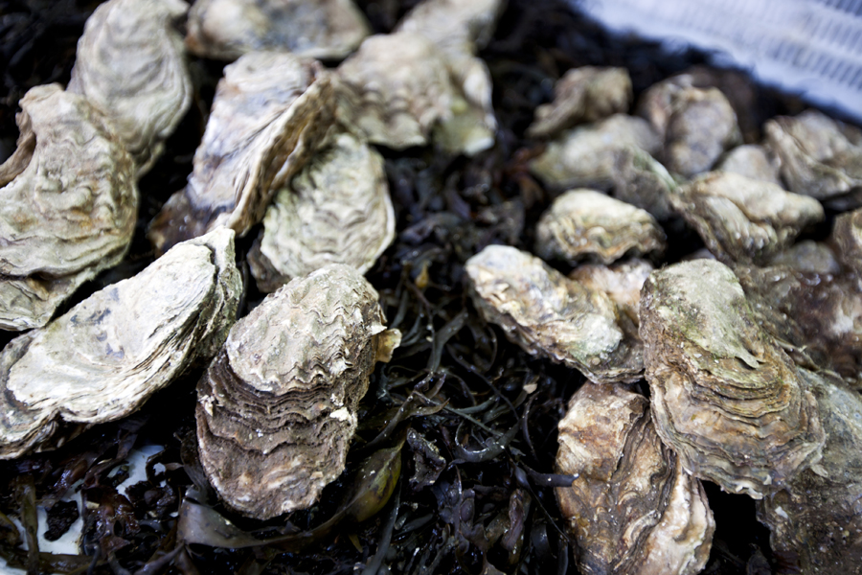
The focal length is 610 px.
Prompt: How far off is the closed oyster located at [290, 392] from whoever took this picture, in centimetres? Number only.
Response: 21.5

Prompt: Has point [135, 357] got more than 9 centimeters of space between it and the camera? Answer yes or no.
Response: Yes

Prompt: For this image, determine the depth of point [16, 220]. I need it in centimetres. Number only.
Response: 23.0

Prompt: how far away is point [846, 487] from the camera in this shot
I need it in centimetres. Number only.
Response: 22.4

